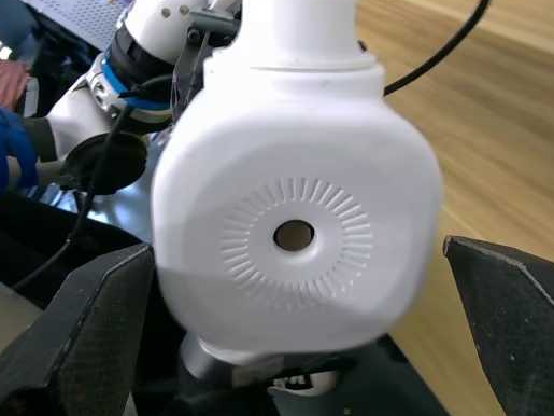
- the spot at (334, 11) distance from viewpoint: 8.1 centimetres
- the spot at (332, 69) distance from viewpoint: 8.2 centimetres
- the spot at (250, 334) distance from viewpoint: 9.7 centimetres
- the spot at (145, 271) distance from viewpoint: 8.3 centimetres
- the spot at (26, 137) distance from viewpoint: 29.0 centimetres
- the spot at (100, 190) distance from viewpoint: 33.6 centimetres
